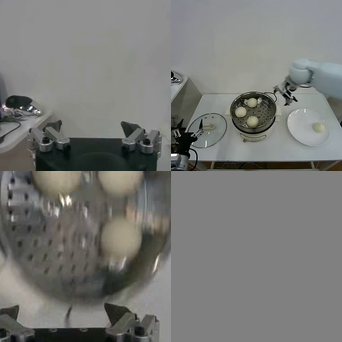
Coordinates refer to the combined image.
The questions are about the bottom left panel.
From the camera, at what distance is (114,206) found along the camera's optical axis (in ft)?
1.24

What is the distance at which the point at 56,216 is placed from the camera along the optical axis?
1.088 ft

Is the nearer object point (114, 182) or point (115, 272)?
point (114, 182)

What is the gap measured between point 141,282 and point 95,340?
232mm

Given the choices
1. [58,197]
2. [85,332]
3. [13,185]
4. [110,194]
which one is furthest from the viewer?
[110,194]

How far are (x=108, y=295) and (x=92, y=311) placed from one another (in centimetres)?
23.8

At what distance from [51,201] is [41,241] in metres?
0.06

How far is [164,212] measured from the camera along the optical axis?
15.31 inches

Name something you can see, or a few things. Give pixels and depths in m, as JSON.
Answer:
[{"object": "steamer", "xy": [39, 235], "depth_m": 0.323}]

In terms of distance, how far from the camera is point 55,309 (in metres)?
0.53

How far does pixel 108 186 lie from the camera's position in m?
0.35

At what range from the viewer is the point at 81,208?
0.35 metres

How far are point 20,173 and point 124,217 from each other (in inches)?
7.70

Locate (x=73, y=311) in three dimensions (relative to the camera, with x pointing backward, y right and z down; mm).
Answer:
(-554, -33, 145)

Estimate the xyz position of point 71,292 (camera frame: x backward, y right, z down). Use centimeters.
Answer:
(-35.1, -2.5, 6.0)

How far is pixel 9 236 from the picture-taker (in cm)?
29.5

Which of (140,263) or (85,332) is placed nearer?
(85,332)

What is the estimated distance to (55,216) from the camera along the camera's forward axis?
33.0 cm
